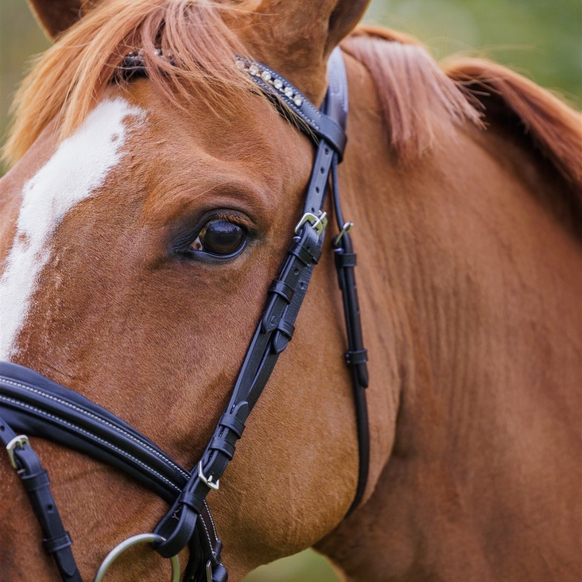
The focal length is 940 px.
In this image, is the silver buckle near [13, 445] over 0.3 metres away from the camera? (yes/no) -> Yes.
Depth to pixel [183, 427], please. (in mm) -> ~689 millimetres.
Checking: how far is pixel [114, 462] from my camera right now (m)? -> ~0.666 metres.
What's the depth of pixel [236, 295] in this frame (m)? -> ~0.715 metres.
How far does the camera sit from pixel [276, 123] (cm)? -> ~75.3 centimetres.
